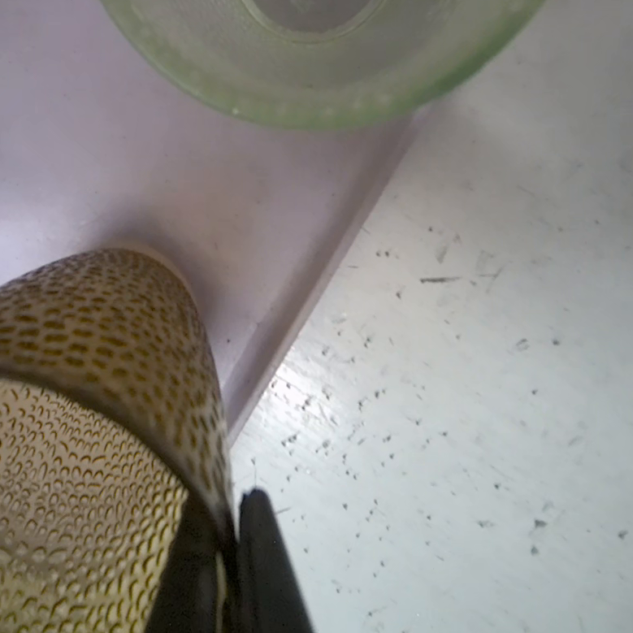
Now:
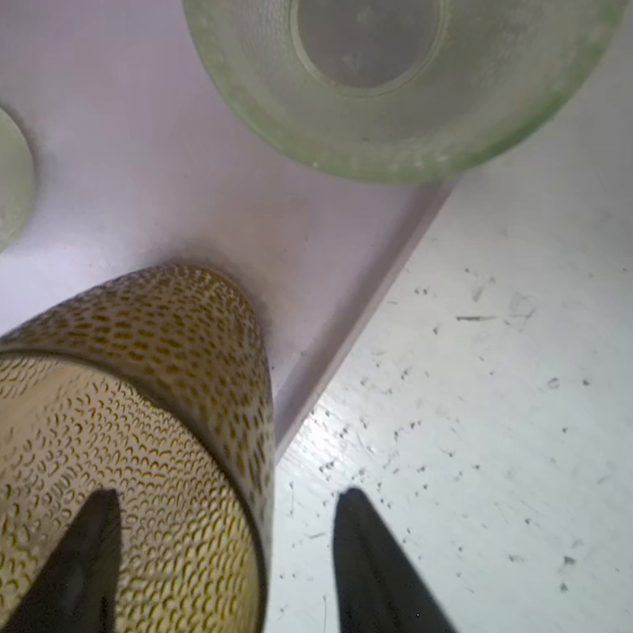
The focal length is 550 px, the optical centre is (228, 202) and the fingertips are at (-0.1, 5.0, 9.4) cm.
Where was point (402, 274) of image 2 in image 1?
[361, 236]
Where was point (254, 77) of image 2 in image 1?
[175, 18]
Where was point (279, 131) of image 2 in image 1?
[195, 75]
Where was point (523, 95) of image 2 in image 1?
[479, 21]
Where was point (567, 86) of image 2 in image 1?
[526, 5]
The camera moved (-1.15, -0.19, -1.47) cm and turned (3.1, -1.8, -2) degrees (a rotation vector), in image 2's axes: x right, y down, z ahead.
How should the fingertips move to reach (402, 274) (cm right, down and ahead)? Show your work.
Same point in image 1: (361, 236)
Lens distortion: small
With the camera's turn undone = (361, 236) rotated by (-3.1, 1.8, 2) degrees = (378, 271)
Parallax in x = 378 - 402 = -24 px
Pixels from centre = 378 - 228 = 150 px
Depth = (focal length * move right - pixels from centre * move ahead) / parallax = (550 * (-1.15) - 150 * (-1.47)) / (-24) = (-632.5 - (-220.5)) / (-24) = -412 / (-24) = 17.2 cm
Right of the camera ≈ 5.5 cm
Down from the camera ≈ 2.1 cm
Offset = (right, down, depth) - fingertips = (5.5, 2.1, 17.2) - (-0.1, 5.0, 9.4) = (5.6, -2.9, 7.8) cm
If I closed now, would that point be between the fingertips? no
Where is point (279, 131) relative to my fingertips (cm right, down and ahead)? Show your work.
Same point in image 1: (195, 75)
Lens distortion: small
With the camera's turn undone = (195, 75) rotated by (-3.1, 1.8, 2) degrees = (216, 105)
Parallax in x = 216 - 279 = -63 px
Pixels from centre = 216 - 228 = -12 px
Depth = (focal length * move right - pixels from centre * move ahead) / parallax = (550 * (-1.15) - (-12) * (-1.47)) / (-63) = (-632.5 - 17.64) / (-63) = -650.14 / (-63) = 10.3 cm
Right of the camera = (x - centre x) * depth / focal length = (279 - 228) * 10.3 / 550 = 1.0 cm
Down from the camera = (y - centre y) * depth / focal length = (131 - 202) * 10.3 / 550 = -1.3 cm
Offset = (right, down, depth) - fingertips = (1.0, -1.3, 10.3) - (-0.1, 5.0, 9.4) = (1.1, -6.3, 0.9) cm
If I closed now, would that point be between the fingertips? no
